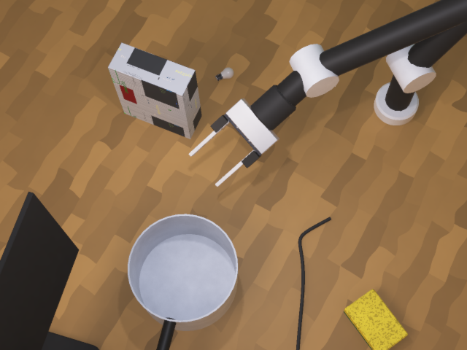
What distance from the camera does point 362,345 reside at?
4.765 feet

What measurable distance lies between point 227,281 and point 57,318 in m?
0.334

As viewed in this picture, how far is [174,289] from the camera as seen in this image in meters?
1.493

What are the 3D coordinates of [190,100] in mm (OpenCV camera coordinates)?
(-82, -144, 1489)

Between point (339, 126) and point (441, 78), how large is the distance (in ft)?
0.815

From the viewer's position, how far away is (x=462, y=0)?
1.306m

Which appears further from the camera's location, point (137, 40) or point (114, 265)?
point (137, 40)

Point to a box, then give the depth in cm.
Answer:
(156, 90), 144.5 cm

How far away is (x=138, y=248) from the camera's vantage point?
4.715 ft

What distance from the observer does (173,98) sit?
4.756ft

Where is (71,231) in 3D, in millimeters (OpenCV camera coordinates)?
(-325, 113, 1544)

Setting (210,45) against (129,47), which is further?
(210,45)

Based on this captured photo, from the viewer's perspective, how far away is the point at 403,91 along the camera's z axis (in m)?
1.455

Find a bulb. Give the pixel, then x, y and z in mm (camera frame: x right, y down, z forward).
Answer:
(225, 74), at (-18, -213, 1638)

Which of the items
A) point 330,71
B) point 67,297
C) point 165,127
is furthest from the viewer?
point 165,127

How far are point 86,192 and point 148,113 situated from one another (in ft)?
0.670

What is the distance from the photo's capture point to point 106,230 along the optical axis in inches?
60.74

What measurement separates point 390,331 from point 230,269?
324 millimetres

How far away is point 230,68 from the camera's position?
164.5cm
